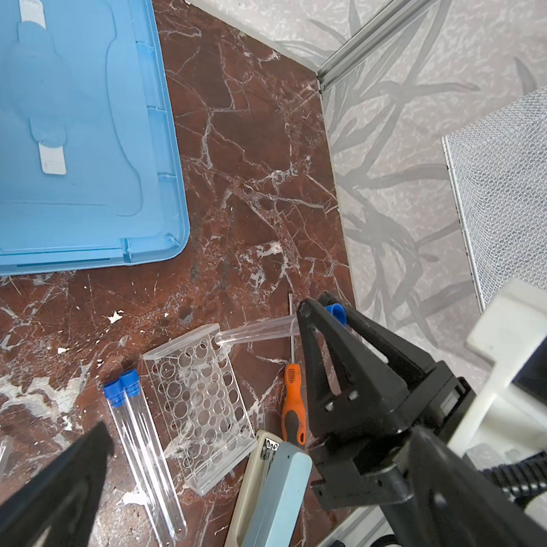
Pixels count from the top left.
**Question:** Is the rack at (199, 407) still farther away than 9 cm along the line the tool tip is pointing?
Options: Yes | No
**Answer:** Yes

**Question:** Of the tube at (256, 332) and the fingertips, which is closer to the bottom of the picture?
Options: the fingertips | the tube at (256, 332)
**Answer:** the fingertips

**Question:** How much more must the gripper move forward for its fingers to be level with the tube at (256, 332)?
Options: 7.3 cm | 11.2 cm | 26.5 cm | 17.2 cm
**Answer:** 26.5 cm

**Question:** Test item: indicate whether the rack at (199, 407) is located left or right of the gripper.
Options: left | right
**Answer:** left

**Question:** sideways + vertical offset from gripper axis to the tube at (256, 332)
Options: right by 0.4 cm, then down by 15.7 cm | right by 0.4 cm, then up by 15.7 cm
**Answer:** right by 0.4 cm, then down by 15.7 cm

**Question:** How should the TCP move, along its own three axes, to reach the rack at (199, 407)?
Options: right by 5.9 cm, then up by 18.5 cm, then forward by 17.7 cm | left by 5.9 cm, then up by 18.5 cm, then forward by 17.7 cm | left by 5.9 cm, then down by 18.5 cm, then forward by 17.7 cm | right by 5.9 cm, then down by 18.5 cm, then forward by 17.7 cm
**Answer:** left by 5.9 cm, then down by 18.5 cm, then forward by 17.7 cm

